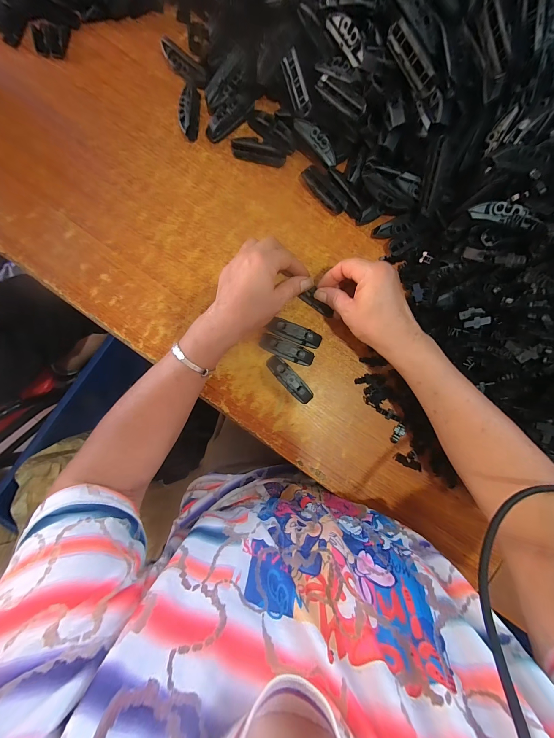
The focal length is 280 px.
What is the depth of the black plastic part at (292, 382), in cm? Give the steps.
Edge pixels: (269, 358), (310, 401)
True size: about 7.7 cm
Size in pixels = sqrt((310 - 269)^2 + (401 - 358)^2) = 59 px
Depth = focal length * true size / size in pixels = 280 * 7.7 / 59 = 36.5 cm
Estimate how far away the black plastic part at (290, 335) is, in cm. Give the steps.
Edge pixels: (267, 324), (321, 342)
True size: about 7.4 cm
Size in pixels = sqrt((321 - 267)^2 + (342 - 324)^2) = 57 px
Depth = focal length * true size / size in pixels = 280 * 7.4 / 57 = 36.4 cm
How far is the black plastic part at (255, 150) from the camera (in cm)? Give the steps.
Edge pixels: (230, 145), (286, 157)
True size: about 7.5 cm
Size in pixels = sqrt((286 - 230)^2 + (157 - 145)^2) = 57 px
Depth = focal length * true size / size in pixels = 280 * 7.5 / 57 = 36.8 cm
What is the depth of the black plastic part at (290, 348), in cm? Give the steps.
Edge pixels: (259, 339), (313, 361)
True size: about 7.4 cm
Size in pixels = sqrt((313 - 259)^2 + (361 - 339)^2) = 58 px
Depth = focal length * true size / size in pixels = 280 * 7.4 / 58 = 35.7 cm
